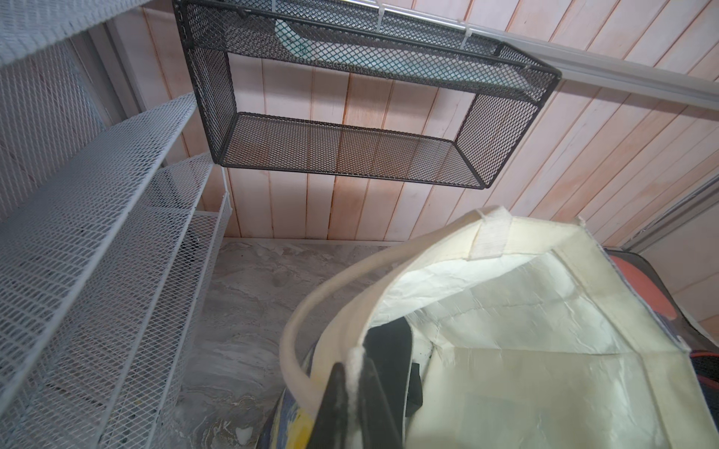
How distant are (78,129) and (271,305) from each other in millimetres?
320

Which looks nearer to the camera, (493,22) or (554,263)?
(554,263)

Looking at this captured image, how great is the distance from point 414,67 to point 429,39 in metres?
0.099

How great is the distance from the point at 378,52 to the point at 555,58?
0.298m

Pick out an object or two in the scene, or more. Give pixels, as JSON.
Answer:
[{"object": "black zip case", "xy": [389, 341]}]

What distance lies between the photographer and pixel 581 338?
224 millimetres

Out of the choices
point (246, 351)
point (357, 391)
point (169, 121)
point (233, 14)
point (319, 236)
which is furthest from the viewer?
point (319, 236)

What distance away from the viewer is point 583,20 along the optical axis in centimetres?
34.2

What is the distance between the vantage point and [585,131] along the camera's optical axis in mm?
459

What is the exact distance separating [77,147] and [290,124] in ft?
0.755

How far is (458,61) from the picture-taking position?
233 millimetres

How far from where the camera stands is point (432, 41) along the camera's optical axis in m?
0.294

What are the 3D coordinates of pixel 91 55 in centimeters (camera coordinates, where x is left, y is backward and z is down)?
(28.6, -27.5, -17.9)

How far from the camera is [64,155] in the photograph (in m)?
0.255

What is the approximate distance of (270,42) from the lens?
0.639ft

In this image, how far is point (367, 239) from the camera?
589 mm

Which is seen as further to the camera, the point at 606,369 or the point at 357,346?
the point at 606,369

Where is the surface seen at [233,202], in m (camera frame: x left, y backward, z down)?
(0.229, -0.480, -0.047)
